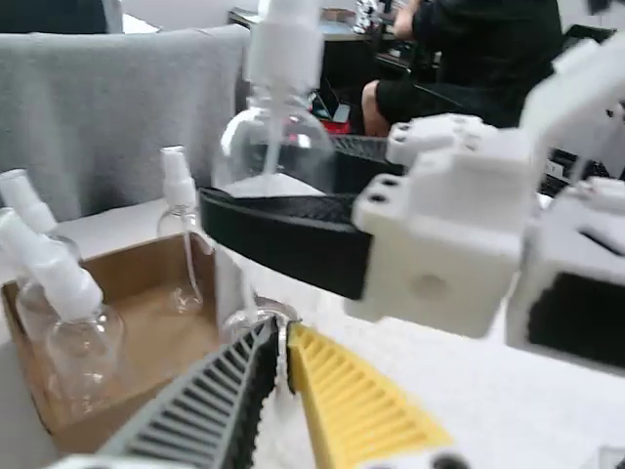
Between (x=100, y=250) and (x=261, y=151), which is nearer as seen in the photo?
(x=261, y=151)

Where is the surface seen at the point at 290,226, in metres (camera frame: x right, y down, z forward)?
(-0.006, -0.003, 0.120)

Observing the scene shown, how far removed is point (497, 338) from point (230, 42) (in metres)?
0.44

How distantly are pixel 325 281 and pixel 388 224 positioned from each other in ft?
0.08

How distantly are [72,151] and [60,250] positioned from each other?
27.1cm

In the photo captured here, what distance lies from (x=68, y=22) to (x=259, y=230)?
2.483 ft

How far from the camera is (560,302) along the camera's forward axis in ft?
0.34

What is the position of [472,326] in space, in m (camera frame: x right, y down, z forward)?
(0.041, 0.023, 0.115)

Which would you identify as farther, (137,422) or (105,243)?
(105,243)

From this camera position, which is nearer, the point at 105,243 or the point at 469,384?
the point at 469,384

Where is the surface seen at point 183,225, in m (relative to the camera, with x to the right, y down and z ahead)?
(-0.112, -0.011, 0.377)

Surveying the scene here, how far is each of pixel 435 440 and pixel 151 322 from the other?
13.58 inches

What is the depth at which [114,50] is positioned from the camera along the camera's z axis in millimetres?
457

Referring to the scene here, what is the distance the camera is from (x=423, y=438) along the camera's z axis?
8.3 cm

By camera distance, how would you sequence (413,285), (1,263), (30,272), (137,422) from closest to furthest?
(137,422) → (413,285) → (30,272) → (1,263)

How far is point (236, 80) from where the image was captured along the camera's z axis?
554mm

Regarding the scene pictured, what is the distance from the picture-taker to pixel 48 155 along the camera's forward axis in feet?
1.53

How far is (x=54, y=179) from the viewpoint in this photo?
47.9 cm

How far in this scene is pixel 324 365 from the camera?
104 millimetres

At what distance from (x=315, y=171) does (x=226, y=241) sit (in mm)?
41

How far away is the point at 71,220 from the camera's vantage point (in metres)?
0.51

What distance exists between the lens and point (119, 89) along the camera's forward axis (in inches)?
18.70

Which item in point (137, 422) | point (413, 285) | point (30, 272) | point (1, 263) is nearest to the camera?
point (137, 422)
